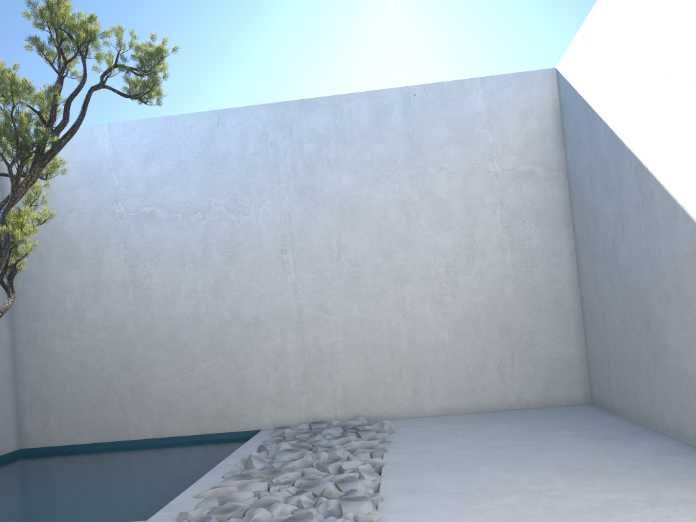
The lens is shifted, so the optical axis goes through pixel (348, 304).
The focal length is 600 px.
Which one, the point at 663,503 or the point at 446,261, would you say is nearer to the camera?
the point at 663,503

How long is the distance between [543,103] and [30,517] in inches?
183

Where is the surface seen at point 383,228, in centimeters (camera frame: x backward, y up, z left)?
(-501, 63, -29)

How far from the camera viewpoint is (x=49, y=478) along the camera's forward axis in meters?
4.09

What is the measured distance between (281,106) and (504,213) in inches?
82.1

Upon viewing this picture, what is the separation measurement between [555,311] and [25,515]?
3.94 m

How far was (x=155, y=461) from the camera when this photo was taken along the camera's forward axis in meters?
4.37

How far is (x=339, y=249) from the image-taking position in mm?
5041

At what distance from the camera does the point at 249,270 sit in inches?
201

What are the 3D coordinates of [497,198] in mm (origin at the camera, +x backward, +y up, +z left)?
(-4946, 876, -1233)

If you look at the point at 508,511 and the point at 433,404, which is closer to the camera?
the point at 508,511

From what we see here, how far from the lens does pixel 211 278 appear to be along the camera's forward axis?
5126 mm

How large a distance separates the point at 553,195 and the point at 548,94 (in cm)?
83

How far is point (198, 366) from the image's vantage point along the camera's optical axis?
511 cm

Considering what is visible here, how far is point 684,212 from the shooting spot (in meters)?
3.04

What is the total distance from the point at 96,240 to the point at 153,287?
658 millimetres

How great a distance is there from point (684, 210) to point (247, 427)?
3.59 m

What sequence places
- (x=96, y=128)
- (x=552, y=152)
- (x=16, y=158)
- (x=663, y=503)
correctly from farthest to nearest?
(x=96, y=128)
(x=552, y=152)
(x=16, y=158)
(x=663, y=503)

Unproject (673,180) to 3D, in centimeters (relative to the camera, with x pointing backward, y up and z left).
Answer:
(-312, 64, -169)

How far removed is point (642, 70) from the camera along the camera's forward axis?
3354mm

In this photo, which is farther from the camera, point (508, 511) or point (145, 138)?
point (145, 138)

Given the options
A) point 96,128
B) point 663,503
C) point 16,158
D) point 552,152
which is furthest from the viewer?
point 96,128

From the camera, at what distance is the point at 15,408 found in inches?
205
